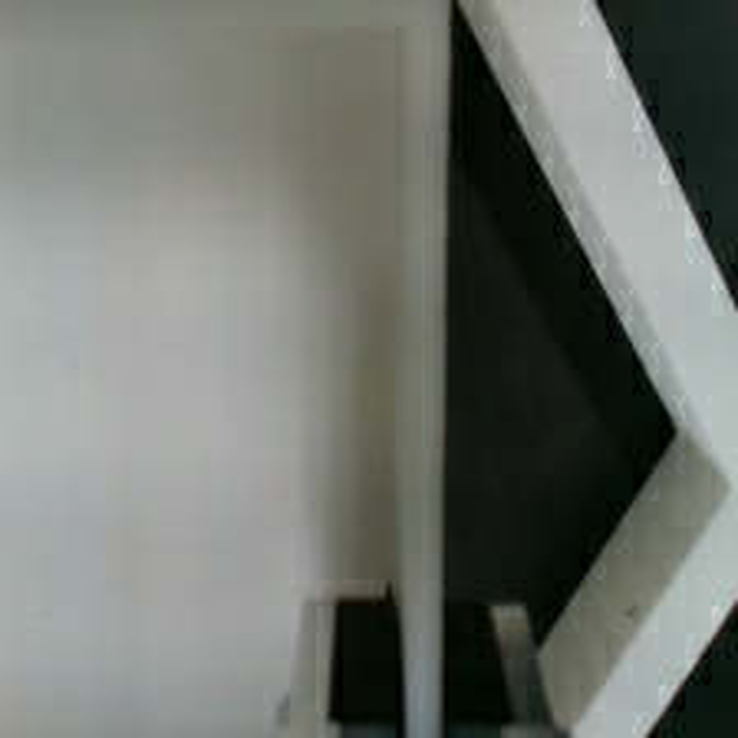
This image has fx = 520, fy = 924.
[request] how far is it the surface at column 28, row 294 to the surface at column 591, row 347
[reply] 17.5 cm
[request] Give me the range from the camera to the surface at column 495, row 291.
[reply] 18.3 cm
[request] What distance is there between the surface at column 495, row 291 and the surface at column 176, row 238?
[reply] 10.6 cm
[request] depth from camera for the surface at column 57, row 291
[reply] 13.1 cm
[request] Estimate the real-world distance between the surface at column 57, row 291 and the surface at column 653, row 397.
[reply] 19.3 cm
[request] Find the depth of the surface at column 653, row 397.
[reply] 19.2 cm
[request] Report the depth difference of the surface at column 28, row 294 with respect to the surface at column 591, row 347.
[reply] -5.7 cm
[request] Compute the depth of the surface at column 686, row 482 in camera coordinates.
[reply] 17.9 cm
